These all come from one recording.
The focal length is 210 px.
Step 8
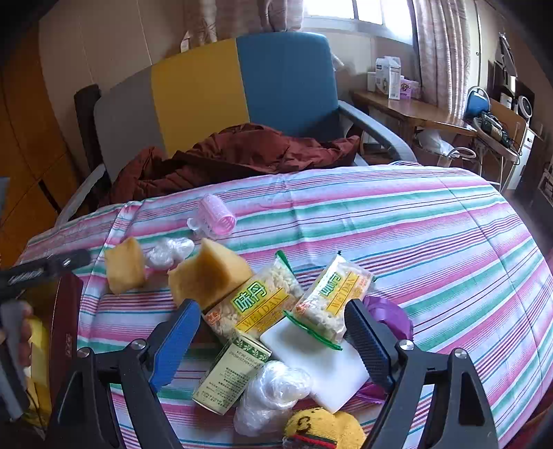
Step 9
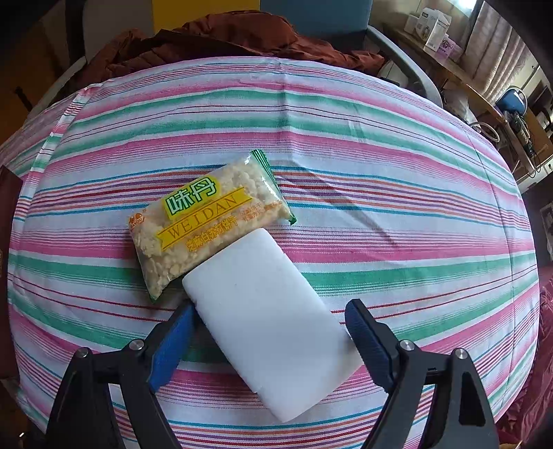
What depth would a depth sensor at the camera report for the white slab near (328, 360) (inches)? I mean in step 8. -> Approx. 5.8 inches.
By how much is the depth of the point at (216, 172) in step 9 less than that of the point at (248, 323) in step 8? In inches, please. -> 1.8 inches.
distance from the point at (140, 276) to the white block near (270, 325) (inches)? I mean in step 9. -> Approx. 3.5 inches.
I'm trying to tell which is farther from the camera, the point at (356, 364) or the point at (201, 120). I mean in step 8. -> The point at (201, 120).
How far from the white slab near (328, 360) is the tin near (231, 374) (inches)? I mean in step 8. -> Approx. 3.2 inches.
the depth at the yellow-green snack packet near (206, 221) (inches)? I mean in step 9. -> Approx. 4.5 inches.
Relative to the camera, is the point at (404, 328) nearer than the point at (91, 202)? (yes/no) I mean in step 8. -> Yes.
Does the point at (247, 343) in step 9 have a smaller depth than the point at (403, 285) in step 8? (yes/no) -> Yes.
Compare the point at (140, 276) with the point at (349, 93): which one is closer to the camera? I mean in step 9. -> The point at (140, 276).
